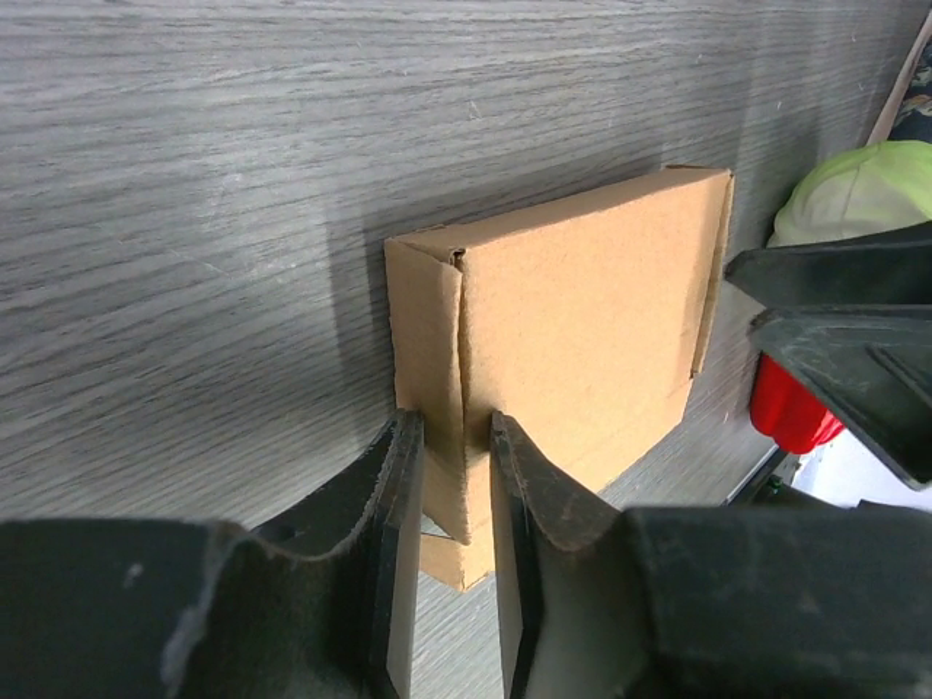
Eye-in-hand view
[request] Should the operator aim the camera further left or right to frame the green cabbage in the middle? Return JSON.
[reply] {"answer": "right"}
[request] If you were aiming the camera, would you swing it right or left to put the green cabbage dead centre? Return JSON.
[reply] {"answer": "right"}
